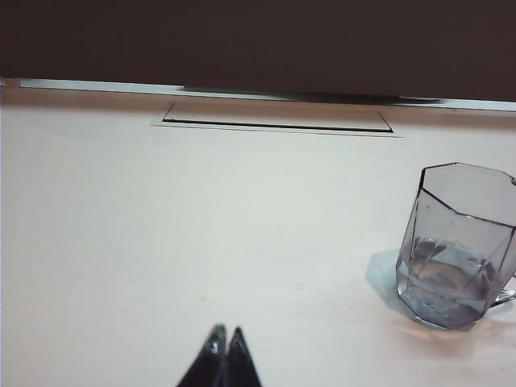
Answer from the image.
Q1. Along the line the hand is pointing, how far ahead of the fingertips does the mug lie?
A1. around 12.3cm

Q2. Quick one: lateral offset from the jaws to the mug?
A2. right 13.2cm

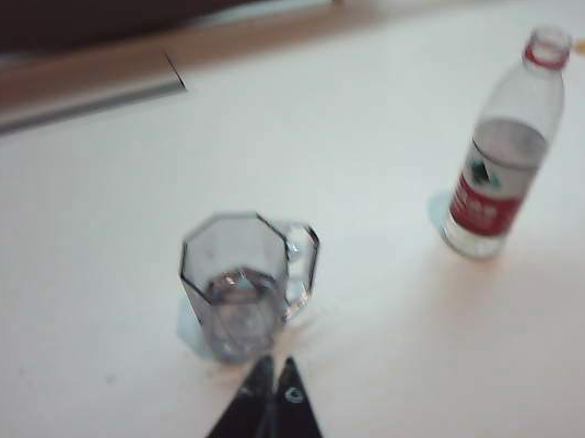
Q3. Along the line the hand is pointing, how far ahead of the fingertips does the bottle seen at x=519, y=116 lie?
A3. around 30.6cm

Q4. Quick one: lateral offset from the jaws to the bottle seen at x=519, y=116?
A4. right 16.0cm

